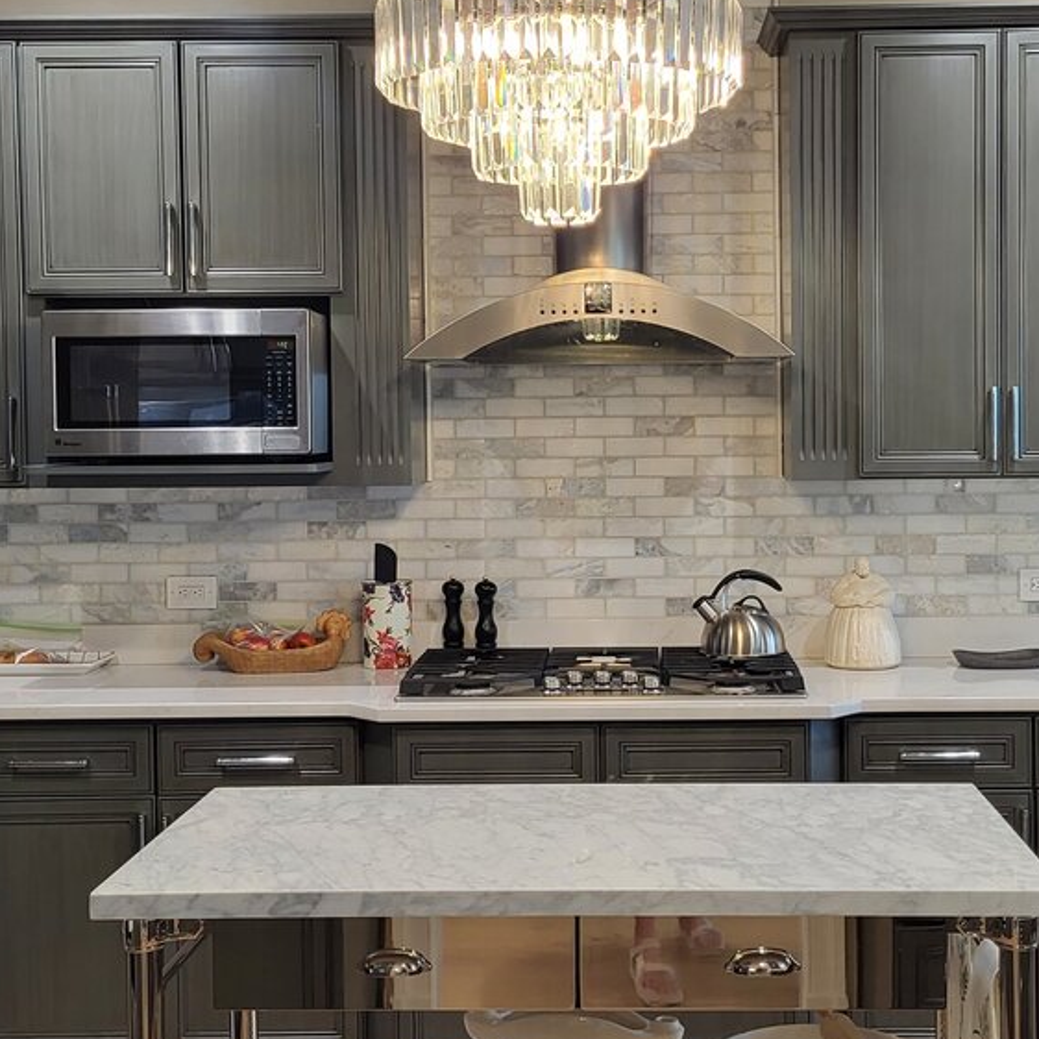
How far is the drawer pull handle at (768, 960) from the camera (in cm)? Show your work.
Opposite edges: (725, 966), (802, 966)
Physical size ≈ 10.0 cm
Apparent size = 802 - 725 = 77 px
Focal length ≈ 1670 px
Distance = focal length * physical size / apparent size = 1670 * 10.0 / 77 = 216.9 cm
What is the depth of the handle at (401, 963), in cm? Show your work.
Opposite edges: (360, 966), (431, 960)
Physical size ≈ 9.7 cm
Apparent size = sqrt((431 - 360)^2 + (966 - 960)^2) = 71 px
Distance = focal length * physical size / apparent size = 1670 * 9.7 / 71 = 228.2 cm
